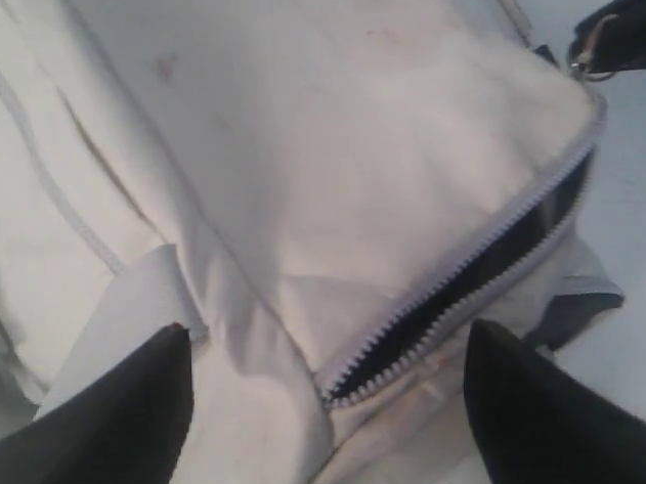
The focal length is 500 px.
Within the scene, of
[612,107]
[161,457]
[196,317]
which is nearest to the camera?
[161,457]

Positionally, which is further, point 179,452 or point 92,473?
point 179,452

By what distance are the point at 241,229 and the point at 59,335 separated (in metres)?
0.12

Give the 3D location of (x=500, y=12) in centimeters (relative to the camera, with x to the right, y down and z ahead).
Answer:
(15.5, -20.0, 43.6)

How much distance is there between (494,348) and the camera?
0.339 ft

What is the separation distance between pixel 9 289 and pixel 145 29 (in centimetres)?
15.4

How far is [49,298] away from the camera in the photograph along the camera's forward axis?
0.866 ft

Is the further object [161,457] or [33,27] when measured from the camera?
[33,27]

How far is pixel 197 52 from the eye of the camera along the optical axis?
0.868ft

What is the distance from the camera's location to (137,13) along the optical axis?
10.18 inches

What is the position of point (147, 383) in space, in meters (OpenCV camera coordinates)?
(-0.031, 0.025, 0.091)

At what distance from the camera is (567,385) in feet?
0.29

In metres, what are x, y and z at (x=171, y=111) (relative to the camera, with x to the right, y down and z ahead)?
(-0.074, -0.064, 0.243)

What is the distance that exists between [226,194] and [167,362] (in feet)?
0.47

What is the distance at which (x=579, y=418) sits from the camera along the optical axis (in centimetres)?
7.9

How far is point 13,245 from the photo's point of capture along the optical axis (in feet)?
0.88

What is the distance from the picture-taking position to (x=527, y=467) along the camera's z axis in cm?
9.2

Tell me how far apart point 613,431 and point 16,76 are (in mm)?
278

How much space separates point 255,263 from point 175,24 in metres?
0.14

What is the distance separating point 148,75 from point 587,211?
336 millimetres

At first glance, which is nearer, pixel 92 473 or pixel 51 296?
pixel 92 473

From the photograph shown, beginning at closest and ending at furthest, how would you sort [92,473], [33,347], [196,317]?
[92,473], [196,317], [33,347]

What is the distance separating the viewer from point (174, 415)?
106 mm
